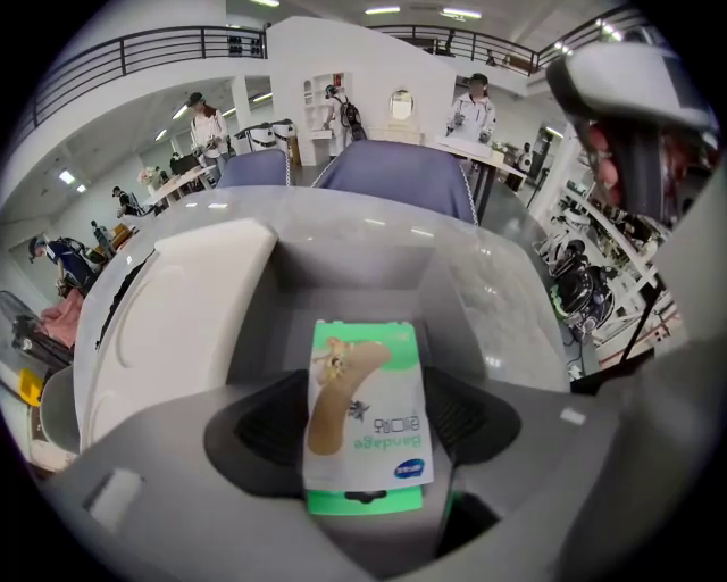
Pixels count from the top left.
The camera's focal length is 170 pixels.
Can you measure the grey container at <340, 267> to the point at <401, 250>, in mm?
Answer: 51 millimetres.
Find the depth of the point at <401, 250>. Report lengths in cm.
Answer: 12.8 centimetres.
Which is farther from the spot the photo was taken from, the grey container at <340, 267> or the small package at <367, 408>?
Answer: The grey container.
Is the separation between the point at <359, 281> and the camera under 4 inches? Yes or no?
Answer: No.
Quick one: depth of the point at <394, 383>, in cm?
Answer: 8.6 centimetres.
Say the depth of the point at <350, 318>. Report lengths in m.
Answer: 0.142 metres.
